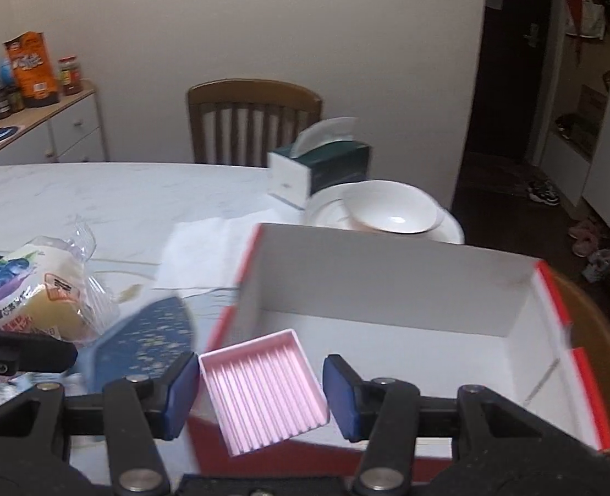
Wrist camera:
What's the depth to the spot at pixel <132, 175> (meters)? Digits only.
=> 0.70
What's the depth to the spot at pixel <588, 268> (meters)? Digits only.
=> 1.75
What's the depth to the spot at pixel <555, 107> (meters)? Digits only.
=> 2.47
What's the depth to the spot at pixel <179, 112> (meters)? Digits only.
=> 1.31
